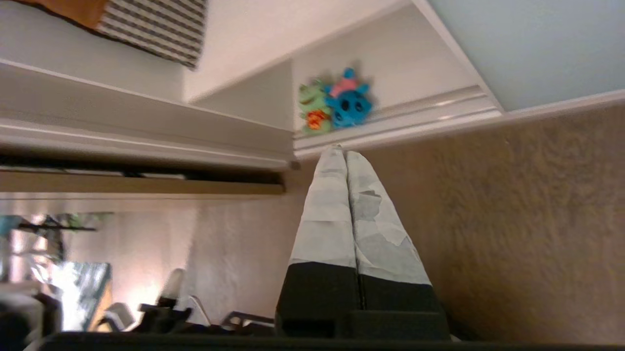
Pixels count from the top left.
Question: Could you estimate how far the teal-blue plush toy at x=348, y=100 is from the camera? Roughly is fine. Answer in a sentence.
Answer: In this image, the depth of the teal-blue plush toy at x=348, y=100 is roughly 38 inches.

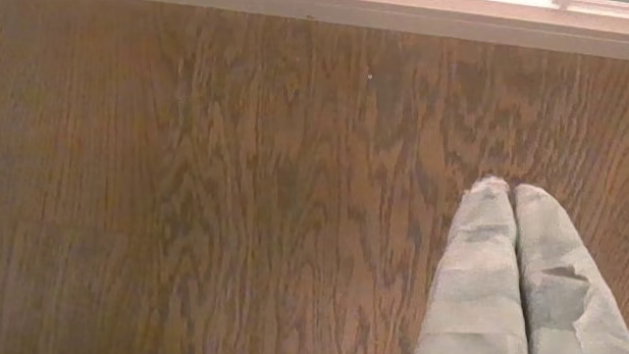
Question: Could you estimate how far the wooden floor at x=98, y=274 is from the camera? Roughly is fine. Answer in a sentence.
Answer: In this image, the depth of the wooden floor at x=98, y=274 is roughly 26 inches.

